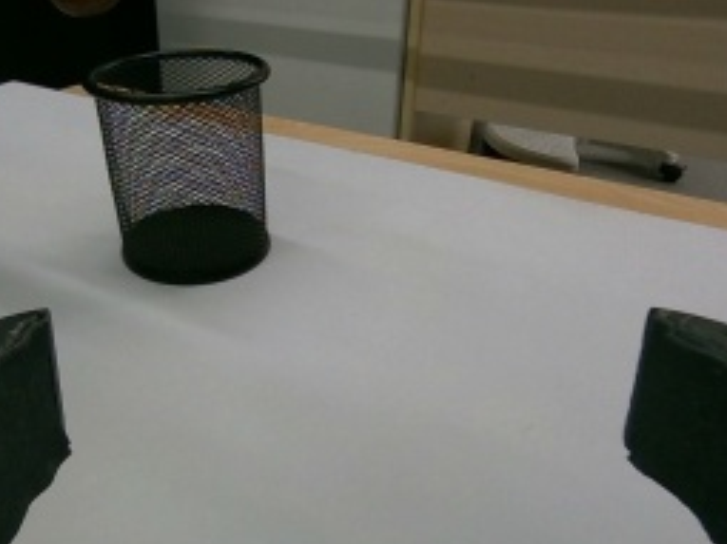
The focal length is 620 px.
If you measured straight from the point at (662, 112) to the point at (206, 86) with a ruler, what would you get?
[A] 266.6 centimetres [B] 125.9 centimetres [C] 564.7 centimetres

[B]

Give the depth of the point at (554, 280) relative to the camera.
[A] 6.8 centimetres [B] 11.6 centimetres [C] 19.7 centimetres [D] 33.4 centimetres

[D]

Tell me which of the point at (662, 112) and the point at (486, 192) is more distant from the lens.
[A] the point at (486, 192) [B] the point at (662, 112)

[B]

How far off is the point at (332, 18) from whoever took this picture?
[A] 58.9 centimetres [B] 152.4 centimetres [C] 245.2 centimetres [D] 94.7 centimetres

[B]

closer to camera: the point at (577, 437) or the point at (206, 86)?
[A] the point at (206, 86) [B] the point at (577, 437)

[B]

Can you measure the point at (577, 437) to the point at (332, 18)?
[A] 560.4 centimetres [B] 146.2 centimetres [C] 286.2 centimetres [D] 74.6 centimetres

[B]

What's the depth to the point at (585, 300)?
[A] 13.3 centimetres [B] 20.6 centimetres [C] 32.0 centimetres

[C]

Next, the distance between the point at (585, 300) and the point at (554, 280).
[A] 2.0 centimetres [B] 0.5 centimetres [C] 0.2 centimetres [D] 1.0 centimetres

[A]

